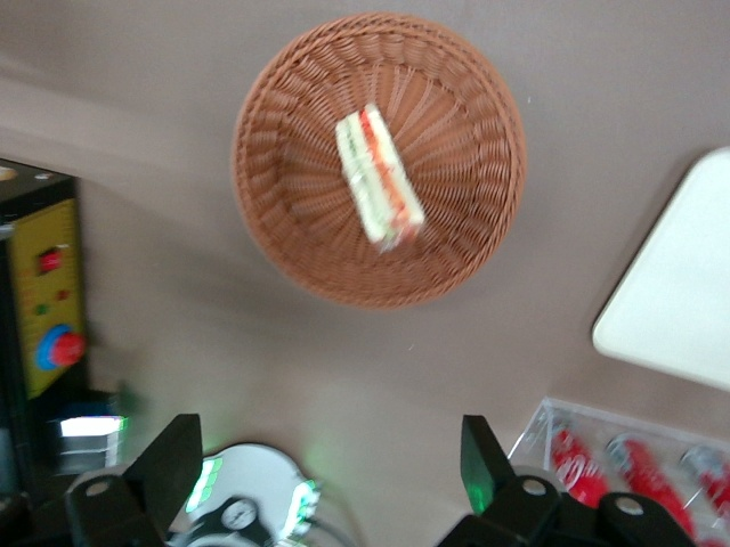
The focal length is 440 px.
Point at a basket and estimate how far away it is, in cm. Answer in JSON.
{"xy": [286, 228], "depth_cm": 49.9}
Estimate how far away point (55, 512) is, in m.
0.103
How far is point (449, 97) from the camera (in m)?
0.448
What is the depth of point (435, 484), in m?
0.707
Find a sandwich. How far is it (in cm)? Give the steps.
Location: (378, 177)
Edges: (350, 189), (402, 167)
Size in the image = √((402 - 350)² + (189 - 167)²) = 56 px
Real size ≈ 5.2 cm
Distance from the camera = focal length × real size / size in the image = 440 × 5.2 / 56 = 40.9 cm
